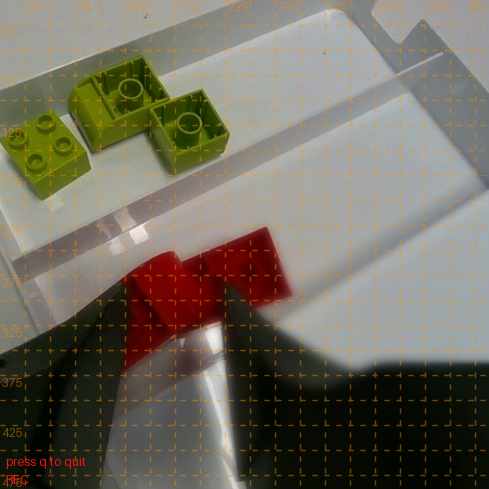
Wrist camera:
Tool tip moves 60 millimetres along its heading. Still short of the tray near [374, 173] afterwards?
Yep.
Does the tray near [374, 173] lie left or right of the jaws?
Right.
